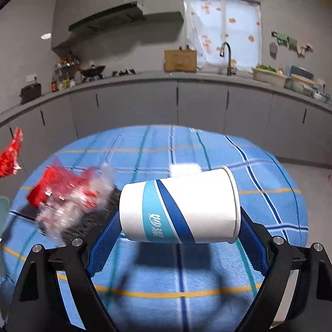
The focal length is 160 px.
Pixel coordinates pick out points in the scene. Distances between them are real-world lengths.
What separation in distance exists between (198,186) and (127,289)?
136mm

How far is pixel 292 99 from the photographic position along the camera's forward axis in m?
0.99

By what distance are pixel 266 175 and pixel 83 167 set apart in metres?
0.39

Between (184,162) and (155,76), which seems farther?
(155,76)

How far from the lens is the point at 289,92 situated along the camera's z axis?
965 millimetres

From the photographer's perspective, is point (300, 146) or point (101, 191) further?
point (300, 146)

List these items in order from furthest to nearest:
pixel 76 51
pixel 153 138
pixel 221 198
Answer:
pixel 76 51 > pixel 153 138 > pixel 221 198

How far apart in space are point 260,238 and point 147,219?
0.07 metres

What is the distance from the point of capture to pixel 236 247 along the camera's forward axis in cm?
16.1

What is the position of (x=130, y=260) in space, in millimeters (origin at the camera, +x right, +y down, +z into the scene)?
(-45, 114, 162)

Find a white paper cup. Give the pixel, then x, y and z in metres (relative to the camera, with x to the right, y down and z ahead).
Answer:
(180,206), at (0.010, 0.028, 0.104)

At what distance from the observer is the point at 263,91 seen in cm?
104.9

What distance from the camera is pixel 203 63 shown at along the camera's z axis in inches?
59.05

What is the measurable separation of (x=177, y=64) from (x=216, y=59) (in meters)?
0.46

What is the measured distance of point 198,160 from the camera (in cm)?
33.6

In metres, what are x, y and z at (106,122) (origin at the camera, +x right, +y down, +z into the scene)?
(-0.642, -0.465, 1.548)

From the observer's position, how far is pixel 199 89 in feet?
3.92

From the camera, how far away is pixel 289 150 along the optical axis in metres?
1.26
